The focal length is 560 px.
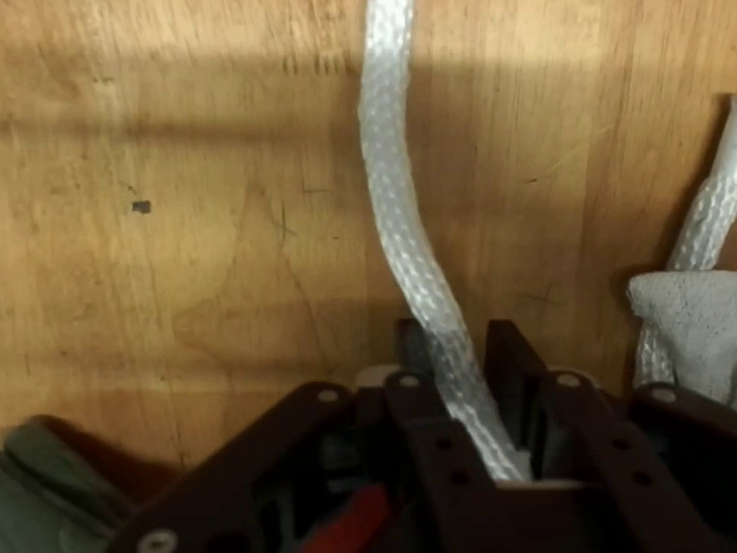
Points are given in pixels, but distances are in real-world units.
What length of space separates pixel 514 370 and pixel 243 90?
117 mm

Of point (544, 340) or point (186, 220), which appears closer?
point (186, 220)

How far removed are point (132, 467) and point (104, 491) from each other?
3.0 centimetres

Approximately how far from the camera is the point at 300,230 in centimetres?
19.3

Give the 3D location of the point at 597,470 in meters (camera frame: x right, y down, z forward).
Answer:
(0.037, 0.031, 0.092)

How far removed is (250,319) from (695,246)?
0.157 metres

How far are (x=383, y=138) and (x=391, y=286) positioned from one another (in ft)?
0.195

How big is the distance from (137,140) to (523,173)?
12.8 centimetres

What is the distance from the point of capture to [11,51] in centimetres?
16.9

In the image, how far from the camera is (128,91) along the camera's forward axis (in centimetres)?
17.5

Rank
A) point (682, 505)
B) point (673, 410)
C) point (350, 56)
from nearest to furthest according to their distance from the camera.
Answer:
point (682, 505) → point (673, 410) → point (350, 56)

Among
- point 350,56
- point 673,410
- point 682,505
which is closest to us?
point 682,505

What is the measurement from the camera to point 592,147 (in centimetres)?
19.1

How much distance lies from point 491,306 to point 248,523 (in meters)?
0.139

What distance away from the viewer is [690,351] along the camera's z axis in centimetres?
20.0

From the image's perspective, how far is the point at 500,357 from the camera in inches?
6.25

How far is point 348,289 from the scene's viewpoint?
7.89 inches

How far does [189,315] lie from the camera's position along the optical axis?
19.9 cm

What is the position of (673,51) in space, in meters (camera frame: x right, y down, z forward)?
(0.097, -0.072, 0.183)

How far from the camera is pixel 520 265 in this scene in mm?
202

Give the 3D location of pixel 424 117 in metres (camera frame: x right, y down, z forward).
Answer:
(0.018, -0.052, 0.184)

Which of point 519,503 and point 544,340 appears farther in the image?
point 544,340

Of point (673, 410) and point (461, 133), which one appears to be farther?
point (461, 133)
